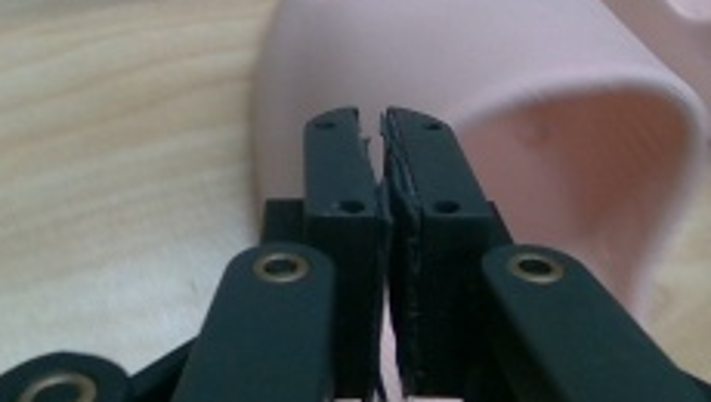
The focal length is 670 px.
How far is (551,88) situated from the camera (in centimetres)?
14.0

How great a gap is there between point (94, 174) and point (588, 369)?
166 mm

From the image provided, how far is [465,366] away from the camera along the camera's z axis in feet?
0.28

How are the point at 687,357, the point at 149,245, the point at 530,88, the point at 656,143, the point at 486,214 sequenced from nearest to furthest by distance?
the point at 486,214 < the point at 530,88 < the point at 656,143 < the point at 149,245 < the point at 687,357

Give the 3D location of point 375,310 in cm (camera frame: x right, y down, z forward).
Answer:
(0.2, 1.4, 8.5)

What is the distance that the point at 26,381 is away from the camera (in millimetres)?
62

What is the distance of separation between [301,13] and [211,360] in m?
0.15

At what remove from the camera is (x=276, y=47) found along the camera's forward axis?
0.20 meters

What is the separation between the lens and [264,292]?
72 mm

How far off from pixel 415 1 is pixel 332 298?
12.0 centimetres

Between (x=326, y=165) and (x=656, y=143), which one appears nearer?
(x=326, y=165)

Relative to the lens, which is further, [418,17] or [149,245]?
[149,245]

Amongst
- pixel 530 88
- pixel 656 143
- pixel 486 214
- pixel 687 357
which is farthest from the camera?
pixel 687 357

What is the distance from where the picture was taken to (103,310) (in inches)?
6.92

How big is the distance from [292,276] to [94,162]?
0.14m

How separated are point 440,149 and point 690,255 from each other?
165 millimetres

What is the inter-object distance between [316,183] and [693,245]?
18.6 cm

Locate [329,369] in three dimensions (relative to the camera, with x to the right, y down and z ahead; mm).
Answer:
(-3, 16, 64)

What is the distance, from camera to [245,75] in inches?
8.82

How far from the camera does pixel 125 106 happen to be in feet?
0.68

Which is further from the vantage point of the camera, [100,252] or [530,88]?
[100,252]

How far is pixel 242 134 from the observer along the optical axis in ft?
0.70

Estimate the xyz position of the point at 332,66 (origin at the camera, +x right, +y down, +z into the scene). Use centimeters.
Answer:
(-0.6, -3.5, 17.3)
